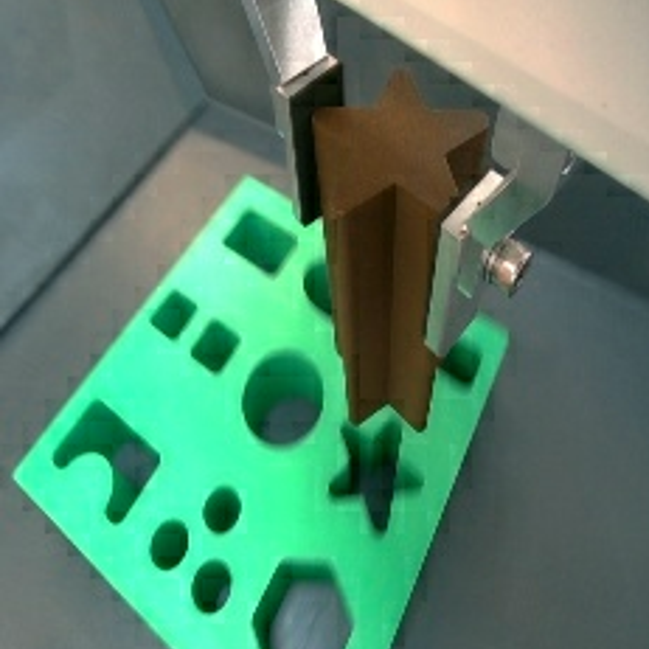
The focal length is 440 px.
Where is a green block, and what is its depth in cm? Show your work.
Location: (169, 470)
Edge pixels: (103, 360), (426, 555)
Size in the image = √((426 − 103)² + (555 − 360)²) = 377 px
Physical size ≈ 22.9 cm
Distance = focal length × physical size ÷ size in the image = 440 × 22.9 ÷ 377 = 26.7 cm
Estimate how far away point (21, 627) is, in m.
0.274
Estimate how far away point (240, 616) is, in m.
0.231
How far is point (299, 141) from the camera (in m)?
0.138
